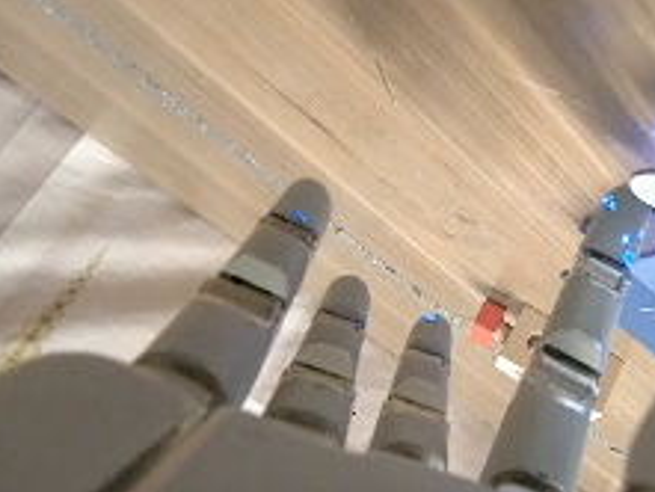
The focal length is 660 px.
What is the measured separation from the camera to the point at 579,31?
0.15 metres

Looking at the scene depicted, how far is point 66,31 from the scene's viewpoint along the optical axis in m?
0.40

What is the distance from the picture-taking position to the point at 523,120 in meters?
0.19

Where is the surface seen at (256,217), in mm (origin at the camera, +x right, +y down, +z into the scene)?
(-45, -18, 518)

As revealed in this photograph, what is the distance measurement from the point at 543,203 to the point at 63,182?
490 millimetres

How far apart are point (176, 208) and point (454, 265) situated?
0.36 meters

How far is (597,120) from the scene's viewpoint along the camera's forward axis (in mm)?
168

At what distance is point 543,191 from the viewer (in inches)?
8.57

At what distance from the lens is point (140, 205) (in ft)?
2.10

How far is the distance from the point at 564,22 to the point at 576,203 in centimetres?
7.7

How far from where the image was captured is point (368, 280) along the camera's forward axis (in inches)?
18.64

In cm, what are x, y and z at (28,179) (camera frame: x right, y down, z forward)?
(-22.6, -4.6, 61.9)

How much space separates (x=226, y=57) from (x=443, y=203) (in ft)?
0.34

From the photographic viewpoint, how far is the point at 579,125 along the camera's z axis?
0.578 feet

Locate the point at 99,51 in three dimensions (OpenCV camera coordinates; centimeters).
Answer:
(-11.2, -9.3, 40.1)

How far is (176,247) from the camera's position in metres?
0.64
